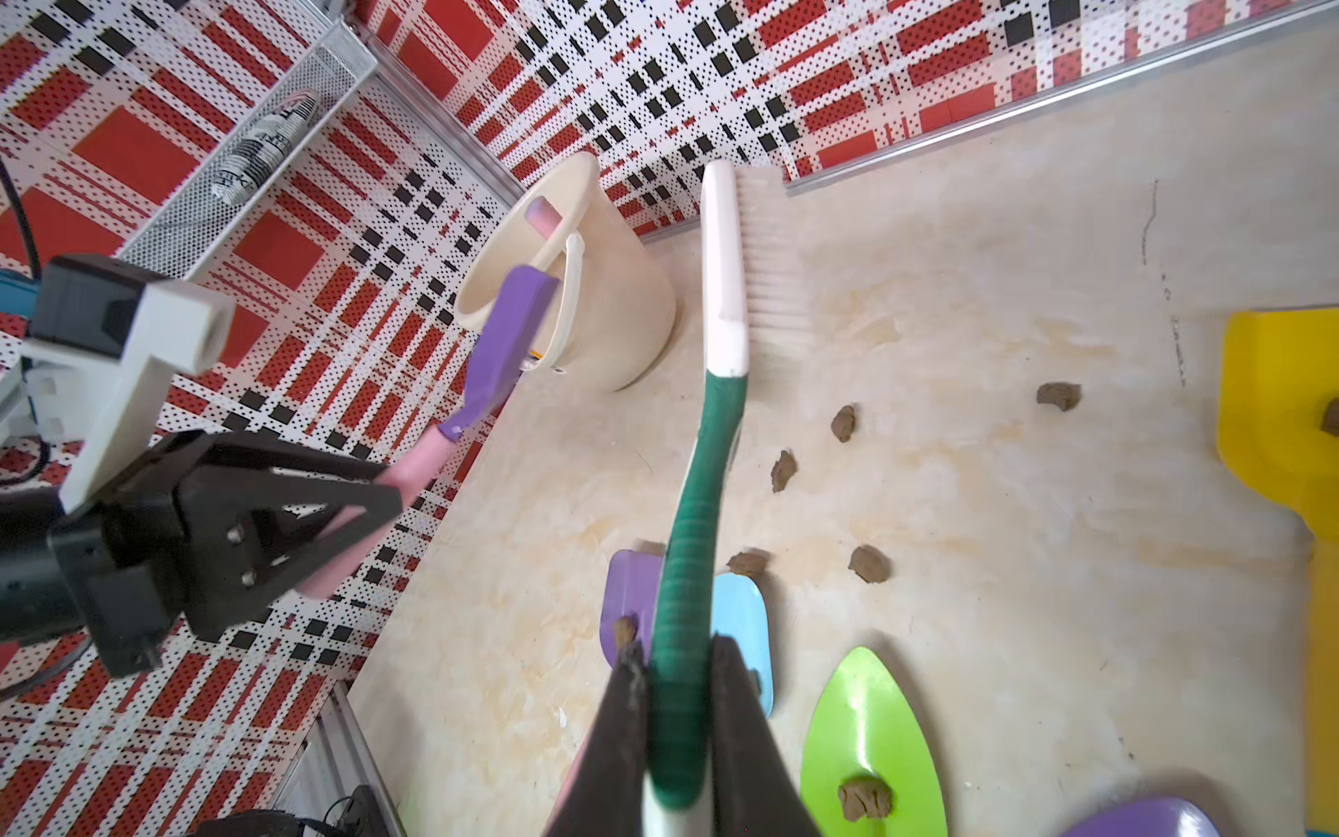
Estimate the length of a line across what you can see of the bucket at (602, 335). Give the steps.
Actual span ~ 24.9 cm
Opposite edges: (500, 222), (668, 336)
Span in pixels = sqrt((668 - 500)**2 + (336 - 222)**2) = 203 px
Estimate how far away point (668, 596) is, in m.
0.088
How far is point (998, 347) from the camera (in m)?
0.314
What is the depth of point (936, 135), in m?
0.468
